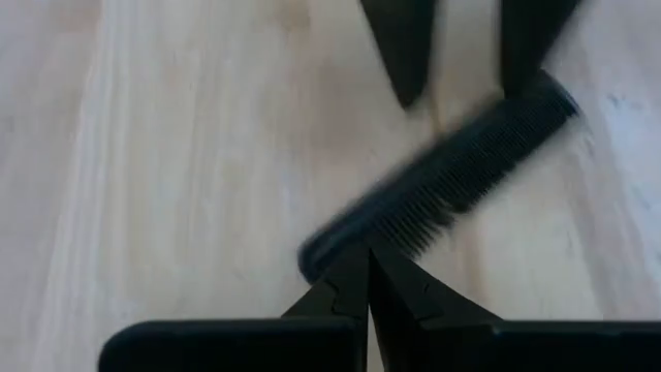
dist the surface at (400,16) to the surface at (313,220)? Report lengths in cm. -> 7.2
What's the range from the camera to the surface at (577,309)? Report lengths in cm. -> 11.2
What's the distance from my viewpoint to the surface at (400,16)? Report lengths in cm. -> 10.4
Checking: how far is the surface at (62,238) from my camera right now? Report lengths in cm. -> 11.5
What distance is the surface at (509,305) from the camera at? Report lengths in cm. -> 11.2
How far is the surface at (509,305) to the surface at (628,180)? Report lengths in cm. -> 6.9
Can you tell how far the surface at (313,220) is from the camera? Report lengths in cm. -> 11.8
